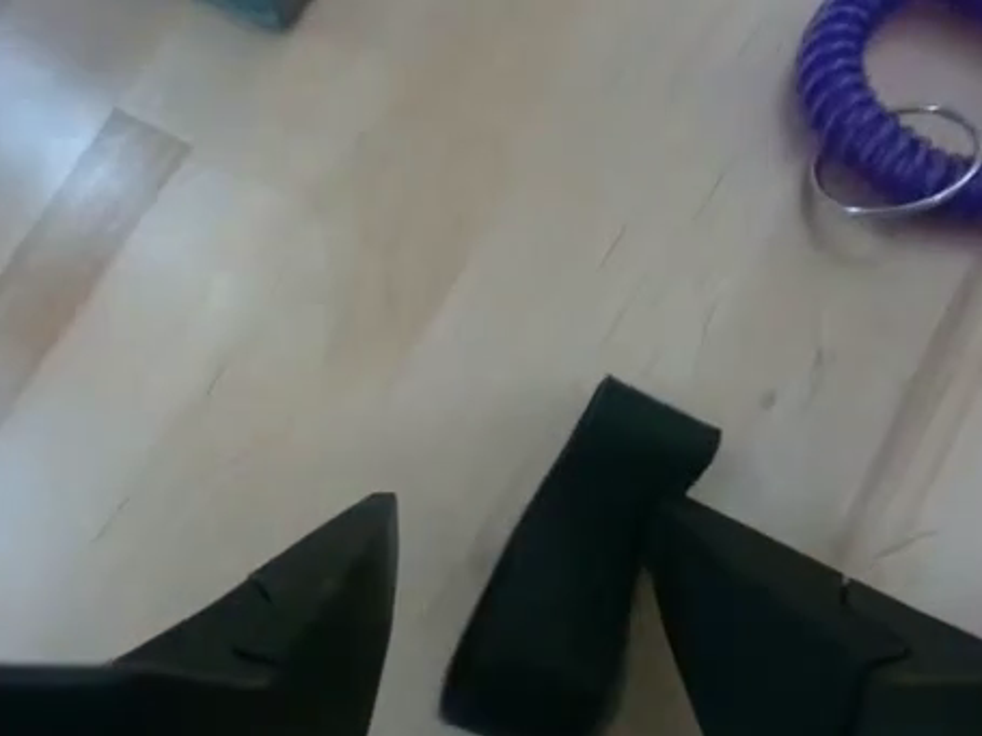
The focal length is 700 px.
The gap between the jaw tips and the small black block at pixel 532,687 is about 2.6cm.
